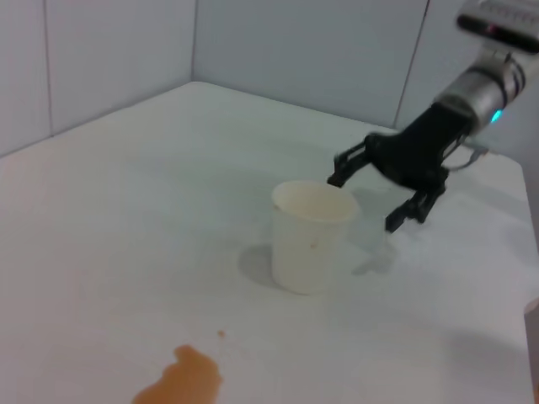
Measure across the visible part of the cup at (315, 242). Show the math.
Actual size ≈ 9.7 cm
Endpoints: (315, 182), (315, 292)
Size in the image = 292 − 182 = 110 px
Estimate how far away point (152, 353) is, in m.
0.362
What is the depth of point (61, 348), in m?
0.354
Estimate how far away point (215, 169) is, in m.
0.643
